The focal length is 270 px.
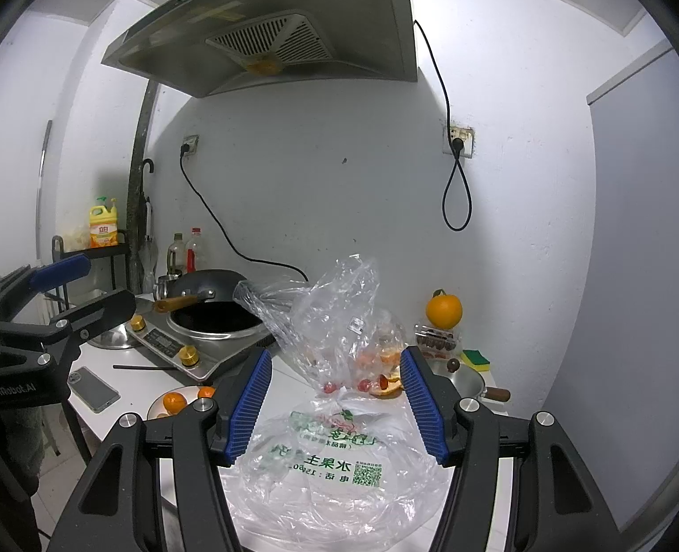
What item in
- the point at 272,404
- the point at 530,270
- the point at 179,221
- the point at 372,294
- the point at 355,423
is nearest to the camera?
the point at 355,423

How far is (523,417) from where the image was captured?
0.736 meters

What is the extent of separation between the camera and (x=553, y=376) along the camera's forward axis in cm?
68.7

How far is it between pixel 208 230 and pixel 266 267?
296 mm

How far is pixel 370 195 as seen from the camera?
0.777 metres

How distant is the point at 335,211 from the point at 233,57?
64.9 cm

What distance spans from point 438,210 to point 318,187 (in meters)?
0.370

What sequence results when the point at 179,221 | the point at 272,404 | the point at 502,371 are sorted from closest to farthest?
the point at 272,404 → the point at 502,371 → the point at 179,221

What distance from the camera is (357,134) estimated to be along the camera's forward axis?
755mm

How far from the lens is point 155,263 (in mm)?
1066

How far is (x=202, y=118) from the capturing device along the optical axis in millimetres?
894

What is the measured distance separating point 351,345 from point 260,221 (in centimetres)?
55.2

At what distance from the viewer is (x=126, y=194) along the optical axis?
3.215 ft

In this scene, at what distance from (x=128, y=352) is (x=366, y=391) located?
603 mm

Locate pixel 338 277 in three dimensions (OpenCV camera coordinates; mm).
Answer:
(-3, 2, 559)

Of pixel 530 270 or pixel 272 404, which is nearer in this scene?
pixel 272 404

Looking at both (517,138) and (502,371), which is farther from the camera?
(502,371)

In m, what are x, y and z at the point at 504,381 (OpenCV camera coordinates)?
(0.553, 0.350, 0.745)

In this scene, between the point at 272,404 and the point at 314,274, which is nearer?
the point at 272,404

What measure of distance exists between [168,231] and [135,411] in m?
0.881

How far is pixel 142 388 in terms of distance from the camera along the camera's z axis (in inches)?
16.58

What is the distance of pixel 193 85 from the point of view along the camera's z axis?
0.760 m

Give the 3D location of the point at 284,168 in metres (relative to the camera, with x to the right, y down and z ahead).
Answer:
(-0.179, -0.353, 0.836)
